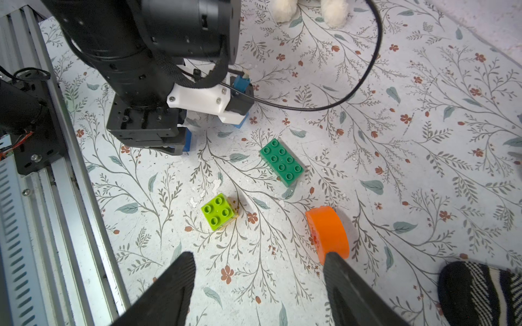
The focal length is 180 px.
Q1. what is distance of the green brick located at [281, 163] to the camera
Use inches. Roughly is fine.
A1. 10 in

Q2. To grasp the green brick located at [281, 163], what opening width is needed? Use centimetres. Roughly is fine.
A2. 3 cm

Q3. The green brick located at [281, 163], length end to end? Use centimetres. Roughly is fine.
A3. 6 cm

